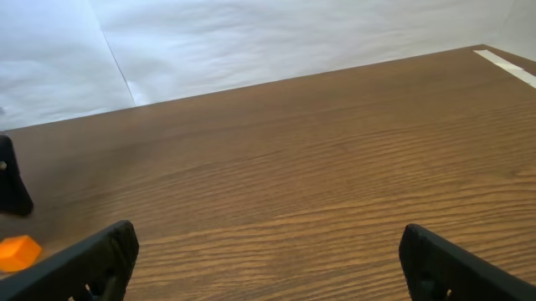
- Tell me which way, left or right, the TCP should go for the orange cube at [21, 249].
= left
- I need the approach-axis distance from the fingertips to the orange cube at [21, 249]. Report lengths in centimeters. Digits only.
= 13.1
- Is the orange cube at [21, 249] higher or lower than the gripper's aim point in the wrist camera, and by what distance? Report lengths in centimeters. Digits only. Use signs: + is up.
= -15.7
